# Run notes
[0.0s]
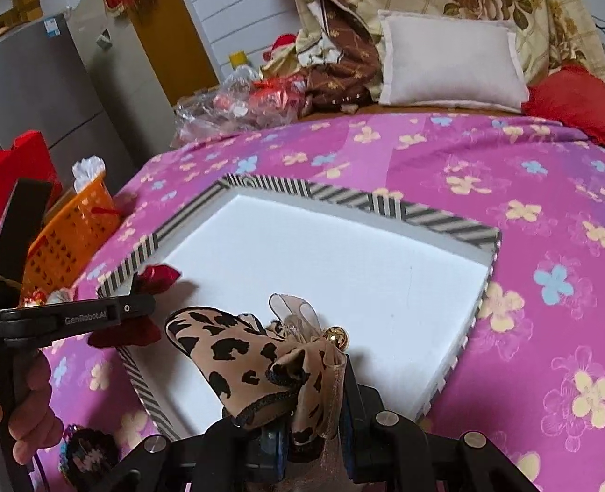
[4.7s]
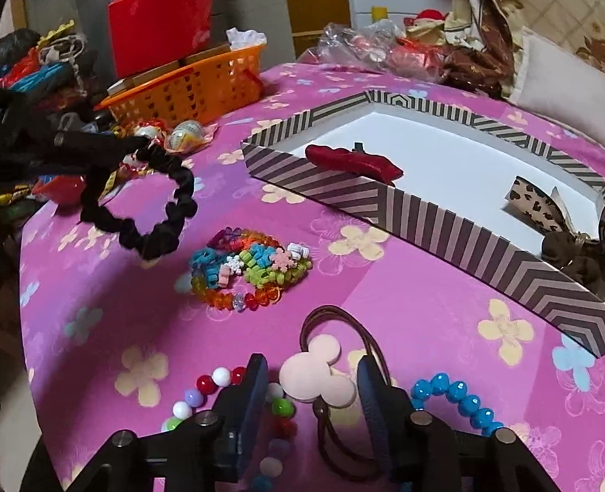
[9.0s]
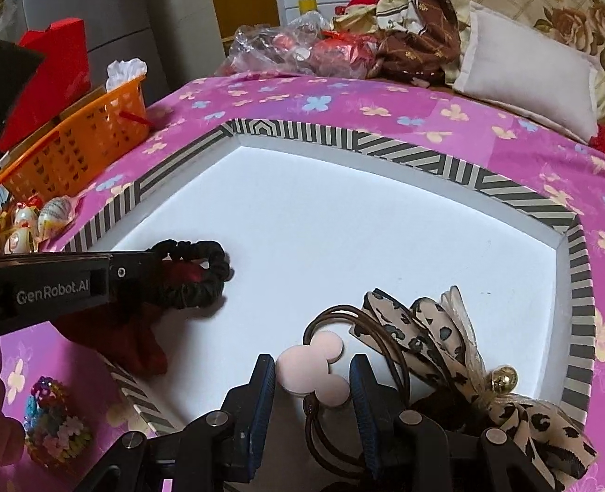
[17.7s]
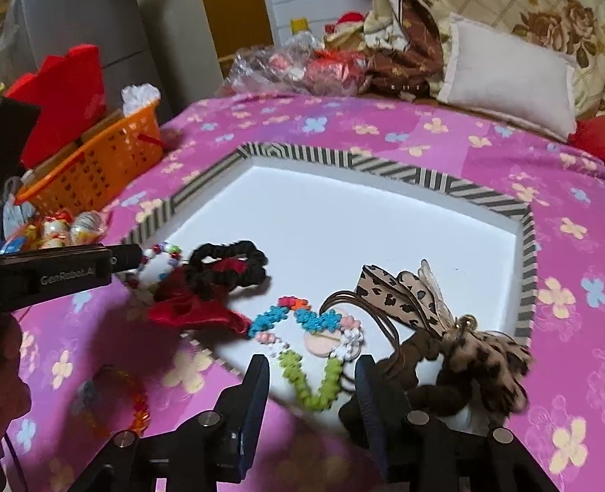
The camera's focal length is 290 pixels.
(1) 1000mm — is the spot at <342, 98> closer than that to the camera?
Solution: Yes.
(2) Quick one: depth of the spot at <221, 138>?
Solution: 493mm.
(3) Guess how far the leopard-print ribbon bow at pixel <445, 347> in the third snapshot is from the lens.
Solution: 103mm.
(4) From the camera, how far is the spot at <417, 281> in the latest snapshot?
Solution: 170mm.
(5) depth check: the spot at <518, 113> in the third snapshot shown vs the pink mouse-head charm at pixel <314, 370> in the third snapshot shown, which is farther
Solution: The spot at <518, 113> in the third snapshot shown.
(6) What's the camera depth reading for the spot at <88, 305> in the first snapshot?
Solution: 141mm.
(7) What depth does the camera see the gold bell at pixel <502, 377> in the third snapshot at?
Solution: 91mm.
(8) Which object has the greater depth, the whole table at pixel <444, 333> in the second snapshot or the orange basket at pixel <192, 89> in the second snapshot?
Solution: The orange basket.
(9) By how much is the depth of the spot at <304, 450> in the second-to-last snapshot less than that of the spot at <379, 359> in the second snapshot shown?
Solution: 28mm.
